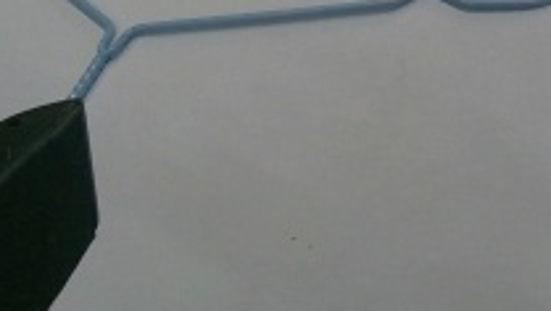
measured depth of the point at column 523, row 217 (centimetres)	21.1
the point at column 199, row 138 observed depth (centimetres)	24.5
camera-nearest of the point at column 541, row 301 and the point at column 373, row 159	point at column 541, row 301
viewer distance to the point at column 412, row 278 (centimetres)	20.6
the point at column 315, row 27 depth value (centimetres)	27.0
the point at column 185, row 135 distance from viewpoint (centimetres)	24.7
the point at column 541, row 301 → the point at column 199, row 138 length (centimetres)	14.4
